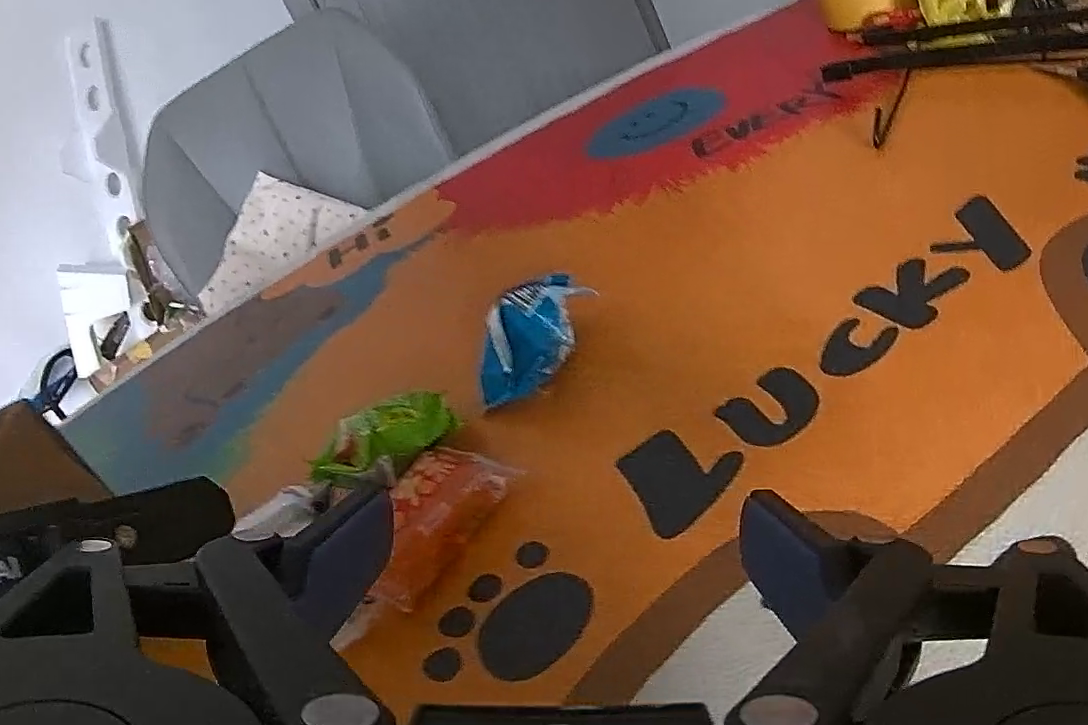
[request] In the real world, how wide is the blue packet @ x=529, y=341? A rough figure will do. Tell me briefly.
[reply] Somewhere near 31 millimetres.
[request] How far are the green packet @ x=391, y=425 and the blue packet @ x=529, y=341 from each other? A rough figure will do. Tell me briefly.
[reply] Just about 56 millimetres.
[request] Please tell me how long the blue packet @ x=529, y=341 is. A rough figure will do. Tell me briefly.
[reply] Somewhere around 52 millimetres.
[request] Of the black rack and the green packet @ x=391, y=425, which sits deeper in the scene? Tell me briefly.
[reply] The black rack lies farther out.
[request] Of the orange packet @ x=439, y=519 and the blue packet @ x=529, y=341, which one is farther from the camera? Tell me briefly.
[reply] Looks like the blue packet.
